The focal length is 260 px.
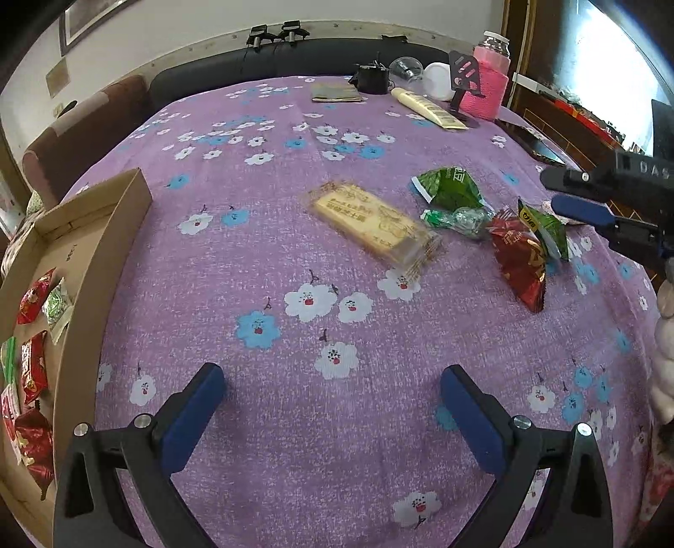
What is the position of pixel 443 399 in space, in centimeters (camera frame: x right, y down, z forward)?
(5.1, 5.0, 10.4)

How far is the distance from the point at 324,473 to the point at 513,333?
124 mm

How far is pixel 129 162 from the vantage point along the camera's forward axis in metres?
0.243

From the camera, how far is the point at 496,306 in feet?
0.431

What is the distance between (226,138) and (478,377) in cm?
33.2

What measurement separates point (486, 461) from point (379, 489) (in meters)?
0.047

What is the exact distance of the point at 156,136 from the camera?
0.962 feet

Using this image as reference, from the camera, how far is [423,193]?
0.173 metres

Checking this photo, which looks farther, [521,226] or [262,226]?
[262,226]

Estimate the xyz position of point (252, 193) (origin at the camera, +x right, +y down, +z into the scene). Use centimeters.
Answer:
(-6.2, -7.5, 18.5)

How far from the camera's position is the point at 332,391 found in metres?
0.108

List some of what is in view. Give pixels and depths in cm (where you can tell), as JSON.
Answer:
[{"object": "desk", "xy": [338, 261], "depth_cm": 14.8}, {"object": "red packet", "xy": [520, 263], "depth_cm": 12.5}, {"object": "cardboard box", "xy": [106, 236]}]

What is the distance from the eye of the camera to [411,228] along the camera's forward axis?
0.516ft

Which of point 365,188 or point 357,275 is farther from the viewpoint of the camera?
point 365,188

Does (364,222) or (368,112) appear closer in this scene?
(364,222)

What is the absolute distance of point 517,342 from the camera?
0.118m

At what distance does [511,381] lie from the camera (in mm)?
106

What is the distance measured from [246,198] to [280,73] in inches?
51.40
